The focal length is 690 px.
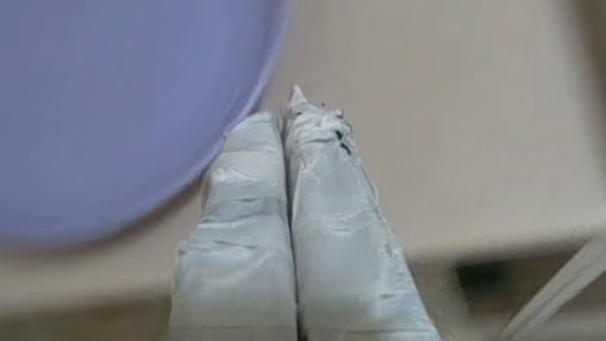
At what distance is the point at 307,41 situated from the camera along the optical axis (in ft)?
0.938

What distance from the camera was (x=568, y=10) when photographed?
0.872 feet

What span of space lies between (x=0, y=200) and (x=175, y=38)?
0.339ft

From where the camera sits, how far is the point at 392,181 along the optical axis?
0.262 meters

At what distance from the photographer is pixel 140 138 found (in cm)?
28.7

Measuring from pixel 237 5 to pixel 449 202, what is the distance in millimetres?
121

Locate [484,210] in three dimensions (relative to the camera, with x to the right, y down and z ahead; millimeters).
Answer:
(63, 14, 254)

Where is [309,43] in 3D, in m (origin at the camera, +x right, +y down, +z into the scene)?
(0.002, -0.052, 0.285)

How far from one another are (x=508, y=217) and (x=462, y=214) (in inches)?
0.61

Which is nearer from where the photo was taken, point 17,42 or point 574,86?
point 574,86

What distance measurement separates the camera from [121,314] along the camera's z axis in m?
0.274

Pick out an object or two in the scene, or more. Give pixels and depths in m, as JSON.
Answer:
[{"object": "plate", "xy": [77, 34], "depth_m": 0.309}]

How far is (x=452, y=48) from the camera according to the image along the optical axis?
27.4cm

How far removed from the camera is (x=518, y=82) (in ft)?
0.870

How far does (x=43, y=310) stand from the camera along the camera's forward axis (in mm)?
272

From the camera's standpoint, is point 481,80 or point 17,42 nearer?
point 481,80

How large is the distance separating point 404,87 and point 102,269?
0.138 m
